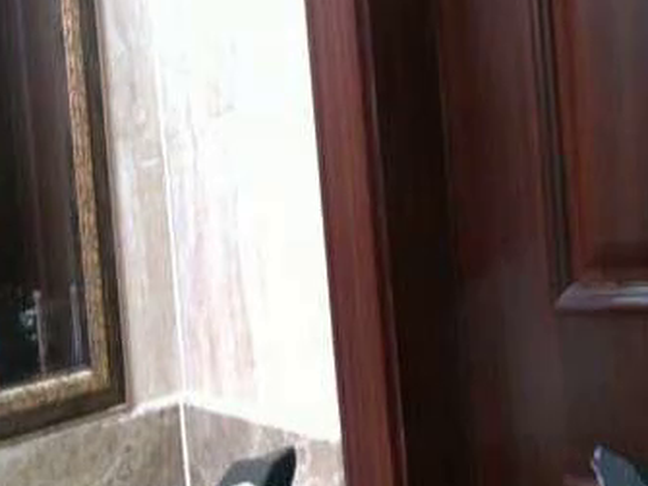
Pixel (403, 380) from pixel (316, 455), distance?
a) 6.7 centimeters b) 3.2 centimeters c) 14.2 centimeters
c
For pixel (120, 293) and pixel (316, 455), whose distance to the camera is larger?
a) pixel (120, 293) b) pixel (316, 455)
a
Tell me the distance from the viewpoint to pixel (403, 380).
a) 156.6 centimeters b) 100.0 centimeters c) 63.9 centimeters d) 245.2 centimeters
c
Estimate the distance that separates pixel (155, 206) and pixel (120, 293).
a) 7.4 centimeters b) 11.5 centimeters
b
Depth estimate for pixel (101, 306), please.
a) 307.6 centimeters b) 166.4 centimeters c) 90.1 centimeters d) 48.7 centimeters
c
